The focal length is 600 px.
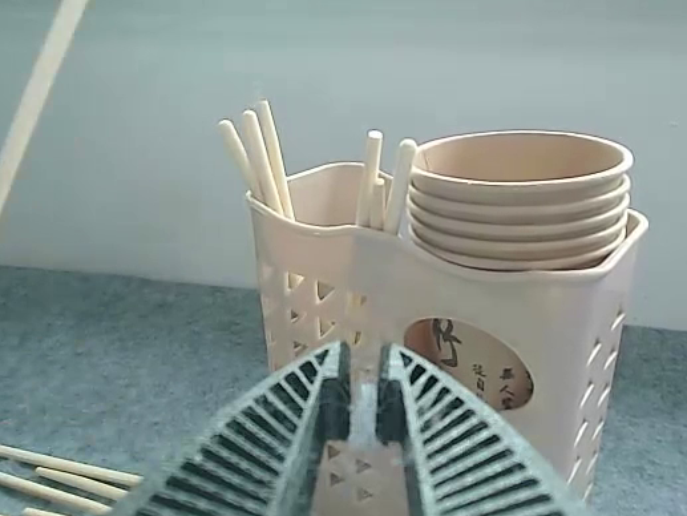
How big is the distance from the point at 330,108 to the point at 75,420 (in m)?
0.275

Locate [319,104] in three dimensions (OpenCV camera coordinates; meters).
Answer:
(-0.018, -0.119, 0.465)

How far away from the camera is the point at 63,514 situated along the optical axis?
0.305m

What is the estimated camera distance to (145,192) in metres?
0.540

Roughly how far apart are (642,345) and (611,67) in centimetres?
20.2

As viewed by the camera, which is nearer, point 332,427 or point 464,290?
point 332,427

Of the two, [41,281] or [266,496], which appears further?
[41,281]

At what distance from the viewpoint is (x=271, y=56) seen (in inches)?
18.18

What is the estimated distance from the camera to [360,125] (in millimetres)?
462

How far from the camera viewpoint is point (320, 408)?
0.116 metres

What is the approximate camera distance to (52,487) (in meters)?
0.322

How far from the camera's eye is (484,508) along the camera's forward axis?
85mm

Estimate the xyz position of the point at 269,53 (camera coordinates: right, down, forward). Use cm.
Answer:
(-5.7, -15.6, 46.1)

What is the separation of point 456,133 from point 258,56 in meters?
0.164

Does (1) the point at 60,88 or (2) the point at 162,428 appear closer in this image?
(2) the point at 162,428

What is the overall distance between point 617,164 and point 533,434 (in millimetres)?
94

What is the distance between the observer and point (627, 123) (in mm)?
406
